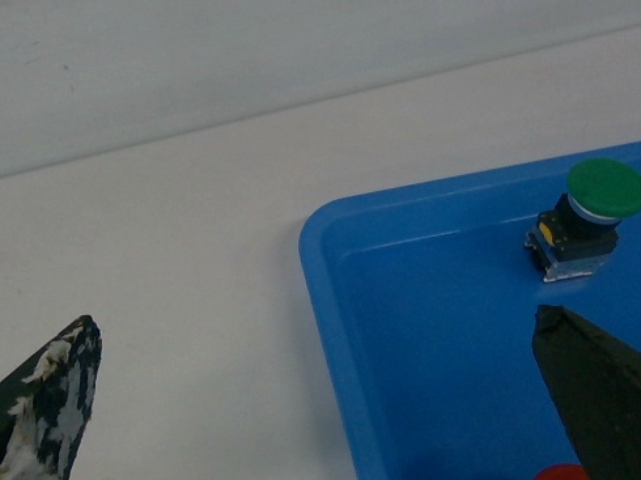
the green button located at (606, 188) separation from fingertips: 23.2 cm.
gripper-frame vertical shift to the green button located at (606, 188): 5.4 cm down.
